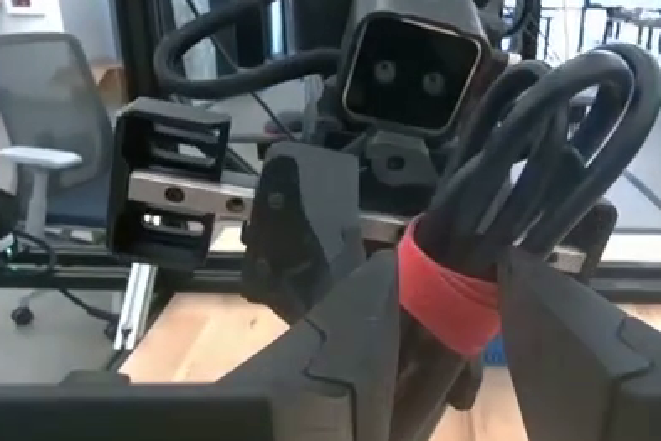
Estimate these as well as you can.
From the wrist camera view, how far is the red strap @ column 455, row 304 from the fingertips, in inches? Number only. 0.3
